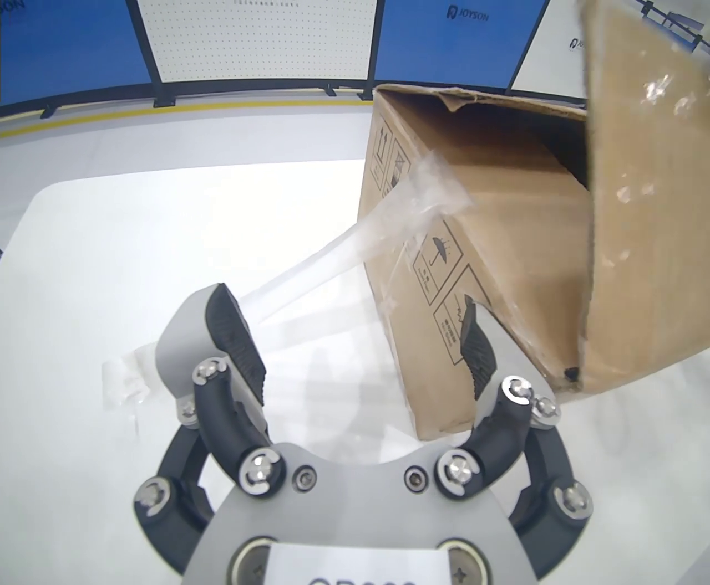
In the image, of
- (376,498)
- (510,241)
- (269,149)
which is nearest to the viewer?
(376,498)

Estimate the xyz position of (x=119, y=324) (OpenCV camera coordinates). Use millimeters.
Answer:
(-227, 30, 238)

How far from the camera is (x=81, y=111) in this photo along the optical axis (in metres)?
1.688

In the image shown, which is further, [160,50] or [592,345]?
[160,50]

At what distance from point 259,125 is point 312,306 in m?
1.952

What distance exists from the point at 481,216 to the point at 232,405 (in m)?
0.144

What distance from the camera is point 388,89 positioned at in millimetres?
190

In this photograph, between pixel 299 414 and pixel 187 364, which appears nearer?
pixel 187 364

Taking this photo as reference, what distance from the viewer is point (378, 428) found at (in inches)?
8.40

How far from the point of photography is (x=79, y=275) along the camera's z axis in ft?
0.853

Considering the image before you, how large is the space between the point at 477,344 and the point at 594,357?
0.132 ft

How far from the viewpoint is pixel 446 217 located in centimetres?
14.6

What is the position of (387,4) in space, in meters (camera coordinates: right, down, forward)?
(0.181, -2.024, 1.717)

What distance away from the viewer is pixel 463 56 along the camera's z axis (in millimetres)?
2112

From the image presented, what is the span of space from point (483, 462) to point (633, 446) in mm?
310

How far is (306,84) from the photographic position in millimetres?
2002

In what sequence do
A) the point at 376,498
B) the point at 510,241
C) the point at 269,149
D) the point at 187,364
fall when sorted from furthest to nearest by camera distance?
1. the point at 269,149
2. the point at 510,241
3. the point at 187,364
4. the point at 376,498

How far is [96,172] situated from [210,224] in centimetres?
164.9

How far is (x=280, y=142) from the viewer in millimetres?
1625

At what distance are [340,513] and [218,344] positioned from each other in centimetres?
6.2

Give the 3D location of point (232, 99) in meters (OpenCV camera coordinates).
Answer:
(-0.970, -1.457, 1.922)

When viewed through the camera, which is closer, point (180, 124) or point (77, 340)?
point (77, 340)

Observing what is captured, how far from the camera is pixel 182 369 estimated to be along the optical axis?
0.274 ft
